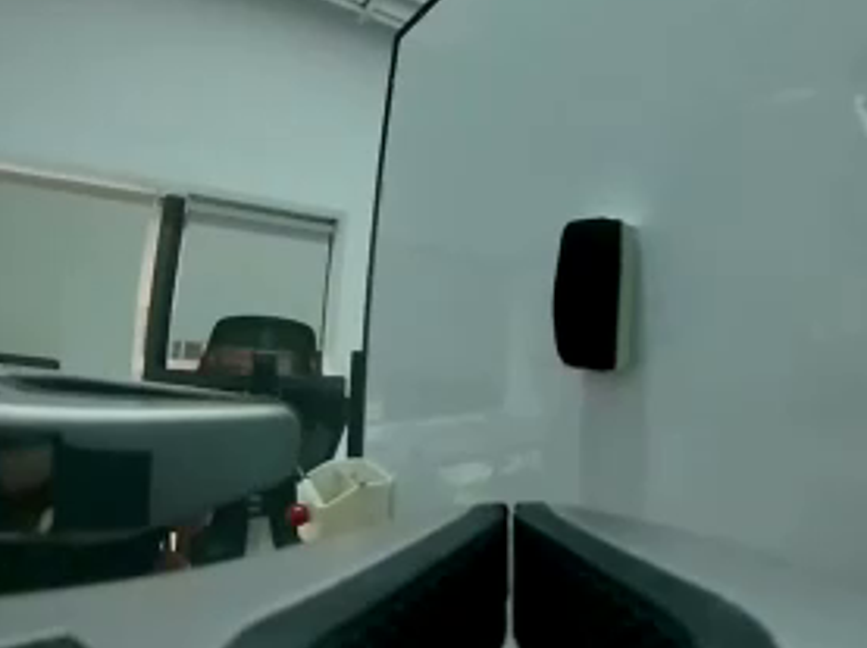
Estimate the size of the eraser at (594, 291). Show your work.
True span ≈ 11.1 cm
Opposite edges: (594, 220), (594, 370)
Span in pixels = 370 - 220 = 150 px
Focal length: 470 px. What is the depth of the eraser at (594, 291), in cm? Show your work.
Distance from the camera = focal length × true span / span in pixels = 470 × 11.1 / 150 = 34.8 cm
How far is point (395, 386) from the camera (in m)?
0.606
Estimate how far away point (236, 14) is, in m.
1.971
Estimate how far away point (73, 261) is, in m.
1.585
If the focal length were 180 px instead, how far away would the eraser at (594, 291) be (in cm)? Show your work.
Distance from the camera = focal length × true span / span in pixels = 180 × 11.1 / 150 = 13.3 cm
